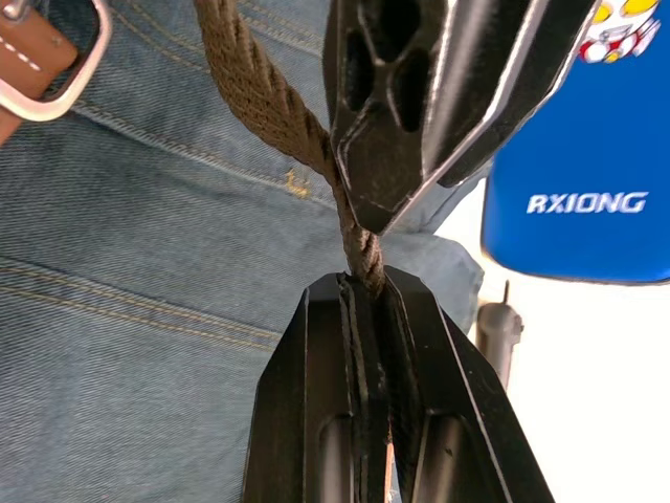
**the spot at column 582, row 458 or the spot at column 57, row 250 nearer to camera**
spot at column 57, row 250

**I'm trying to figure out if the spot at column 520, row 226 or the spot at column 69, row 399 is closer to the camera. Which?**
spot at column 69, row 399

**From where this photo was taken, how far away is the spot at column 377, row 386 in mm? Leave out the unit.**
61

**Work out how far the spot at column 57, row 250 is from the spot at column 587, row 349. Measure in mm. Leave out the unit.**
557

